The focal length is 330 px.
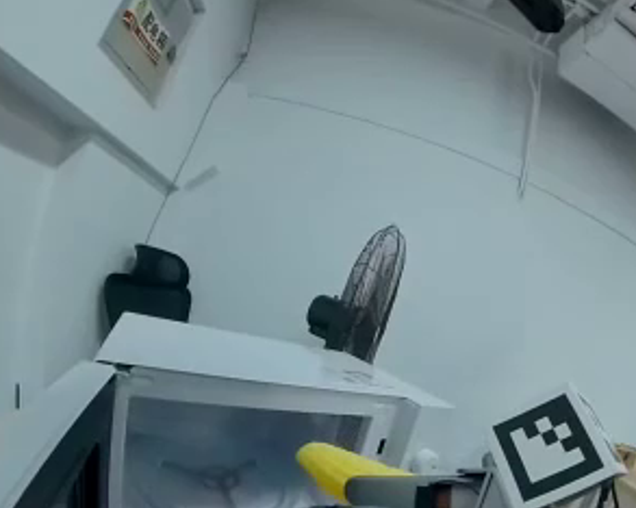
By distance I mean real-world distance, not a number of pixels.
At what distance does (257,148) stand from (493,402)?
1.948m

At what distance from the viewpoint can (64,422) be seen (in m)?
0.129

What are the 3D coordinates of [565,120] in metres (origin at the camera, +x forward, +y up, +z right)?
(1.892, 0.975, 1.583)

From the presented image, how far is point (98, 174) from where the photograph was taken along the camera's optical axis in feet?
3.573

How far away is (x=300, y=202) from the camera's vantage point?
1743 mm

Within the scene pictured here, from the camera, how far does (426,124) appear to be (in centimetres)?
183.6

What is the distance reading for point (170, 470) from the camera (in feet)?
1.254

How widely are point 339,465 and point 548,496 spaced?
0.559 ft

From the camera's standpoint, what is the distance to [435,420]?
37.3 cm

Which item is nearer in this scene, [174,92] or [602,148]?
[174,92]

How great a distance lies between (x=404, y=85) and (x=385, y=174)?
1.897 feet

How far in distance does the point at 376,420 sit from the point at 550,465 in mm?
262

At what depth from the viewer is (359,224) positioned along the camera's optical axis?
5.694 ft

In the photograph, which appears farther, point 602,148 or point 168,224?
point 602,148

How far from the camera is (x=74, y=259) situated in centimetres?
104.3

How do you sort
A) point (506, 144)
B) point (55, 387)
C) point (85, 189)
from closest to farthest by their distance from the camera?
point (55, 387) → point (85, 189) → point (506, 144)

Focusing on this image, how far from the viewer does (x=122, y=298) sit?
1.205 metres

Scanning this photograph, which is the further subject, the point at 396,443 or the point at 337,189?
the point at 337,189

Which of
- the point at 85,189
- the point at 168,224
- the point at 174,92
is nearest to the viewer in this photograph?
the point at 85,189

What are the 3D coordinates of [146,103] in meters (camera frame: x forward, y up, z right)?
(1.202, 0.608, -0.644)

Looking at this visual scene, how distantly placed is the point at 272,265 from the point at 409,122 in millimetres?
1095

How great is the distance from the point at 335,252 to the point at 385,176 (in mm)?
493

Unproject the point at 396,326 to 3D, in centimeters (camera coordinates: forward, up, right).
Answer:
(166.1, -37.1, 41.3)
